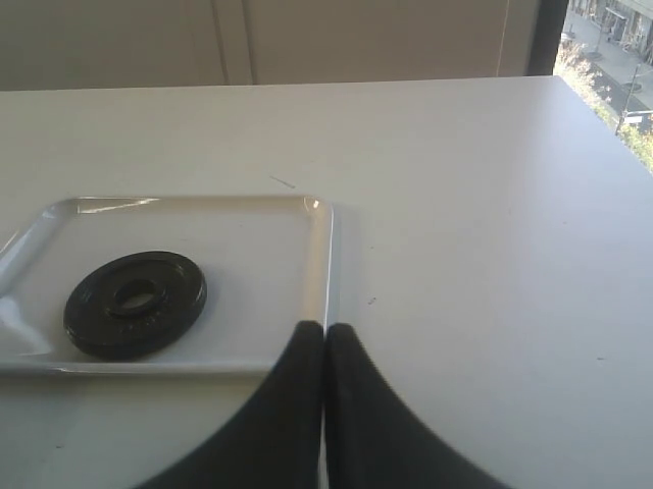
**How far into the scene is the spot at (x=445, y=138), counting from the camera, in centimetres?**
Looks like 57.7 centimetres.

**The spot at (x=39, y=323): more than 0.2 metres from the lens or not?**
yes

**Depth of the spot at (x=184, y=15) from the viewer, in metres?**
It's 0.886 metres away.

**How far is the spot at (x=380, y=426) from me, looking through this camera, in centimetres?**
Close to 7.5 centimetres.

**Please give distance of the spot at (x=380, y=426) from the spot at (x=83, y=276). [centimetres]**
roughly 38.4 centimetres

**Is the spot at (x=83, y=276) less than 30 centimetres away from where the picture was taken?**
no

